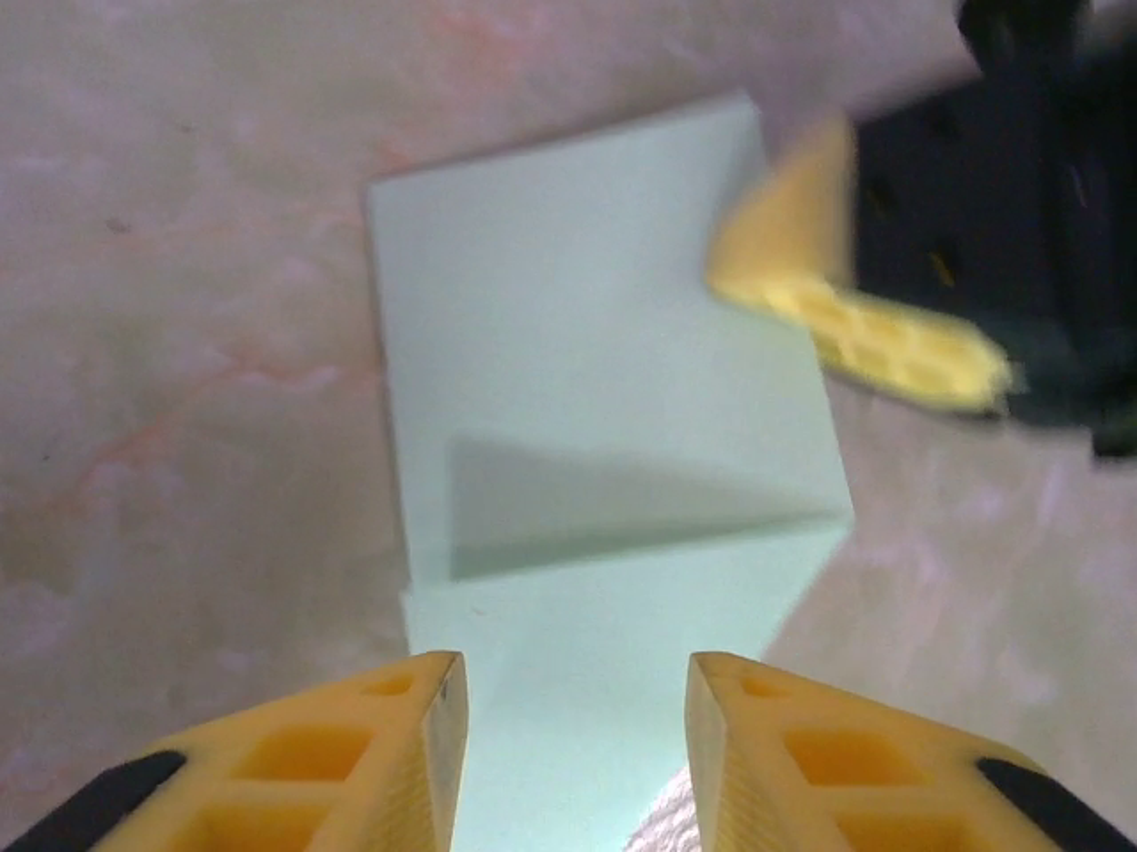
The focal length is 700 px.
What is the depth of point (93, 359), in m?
0.152
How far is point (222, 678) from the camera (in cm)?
14.7
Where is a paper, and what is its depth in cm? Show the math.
Position in the image: (587, 407)
Opposite edges: (404, 534), (835, 437)
Apparent size = √((835 - 404)² + (534 - 437)²) = 442 px
Actual size ≈ 10.0 cm
Distance from the camera = focal length · actual size / apparent size = 700 · 10.0 / 442 = 15.8 cm
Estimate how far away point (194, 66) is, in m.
0.174
